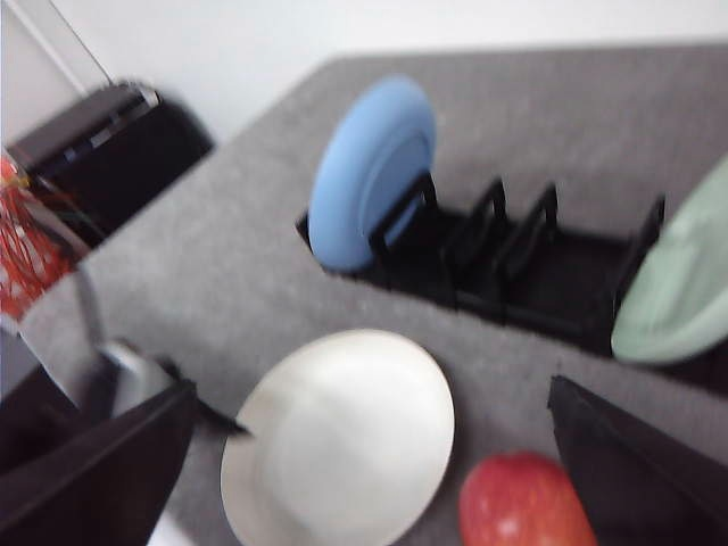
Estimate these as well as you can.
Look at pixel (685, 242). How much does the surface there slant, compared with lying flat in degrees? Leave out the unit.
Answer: 33
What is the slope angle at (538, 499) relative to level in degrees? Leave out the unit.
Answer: 17
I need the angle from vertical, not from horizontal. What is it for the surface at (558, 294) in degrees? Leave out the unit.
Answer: 90
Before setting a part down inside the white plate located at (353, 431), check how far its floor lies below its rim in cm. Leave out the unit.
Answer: 2.1
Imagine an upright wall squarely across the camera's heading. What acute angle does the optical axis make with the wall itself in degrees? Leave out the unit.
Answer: 49
